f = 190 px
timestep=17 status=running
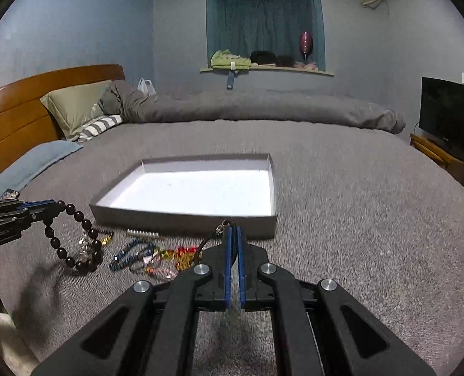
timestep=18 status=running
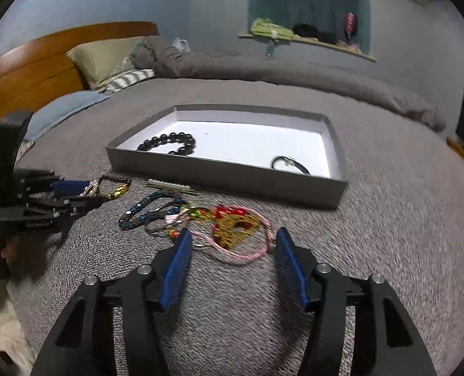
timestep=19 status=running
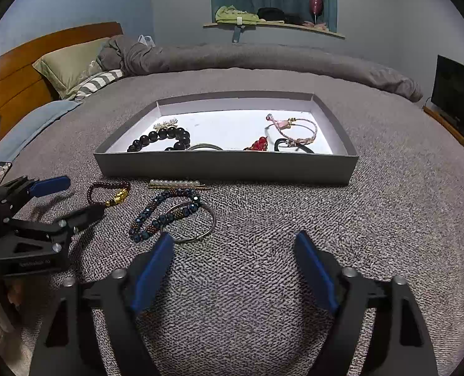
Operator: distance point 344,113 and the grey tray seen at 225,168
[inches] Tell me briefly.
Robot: ~11.9 inches
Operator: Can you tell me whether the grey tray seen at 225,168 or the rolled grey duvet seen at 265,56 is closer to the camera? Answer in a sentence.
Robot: The grey tray is closer to the camera.
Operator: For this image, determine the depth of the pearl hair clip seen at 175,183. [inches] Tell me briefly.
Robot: Looks like 7.1 inches.
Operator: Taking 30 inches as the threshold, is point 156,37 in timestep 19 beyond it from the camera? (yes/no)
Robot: Yes.
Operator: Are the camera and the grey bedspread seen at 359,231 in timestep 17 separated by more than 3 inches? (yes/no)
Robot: Yes.
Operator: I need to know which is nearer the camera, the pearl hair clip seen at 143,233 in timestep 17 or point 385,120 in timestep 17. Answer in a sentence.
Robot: The closer one is the pearl hair clip seen at 143,233 in timestep 17.
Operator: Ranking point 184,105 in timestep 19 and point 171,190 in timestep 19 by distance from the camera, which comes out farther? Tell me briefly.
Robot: Point 184,105 in timestep 19, I'd say.
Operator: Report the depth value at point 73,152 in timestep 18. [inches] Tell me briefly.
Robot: 11.3 inches or so.
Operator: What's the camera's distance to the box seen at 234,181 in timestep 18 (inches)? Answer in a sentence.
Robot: I'd estimate 7.0 inches.
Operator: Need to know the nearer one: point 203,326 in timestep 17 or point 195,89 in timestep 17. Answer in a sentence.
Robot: I'd say point 203,326 in timestep 17.
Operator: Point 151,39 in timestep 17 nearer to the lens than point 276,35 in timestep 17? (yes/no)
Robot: Yes.
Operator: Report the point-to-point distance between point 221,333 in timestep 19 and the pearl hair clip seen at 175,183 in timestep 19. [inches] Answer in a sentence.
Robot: That's roughly 5.5 inches.
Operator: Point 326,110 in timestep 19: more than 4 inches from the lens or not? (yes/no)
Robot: Yes.
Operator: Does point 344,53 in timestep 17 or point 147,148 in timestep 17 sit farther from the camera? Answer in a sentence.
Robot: Point 344,53 in timestep 17 sits farther back.
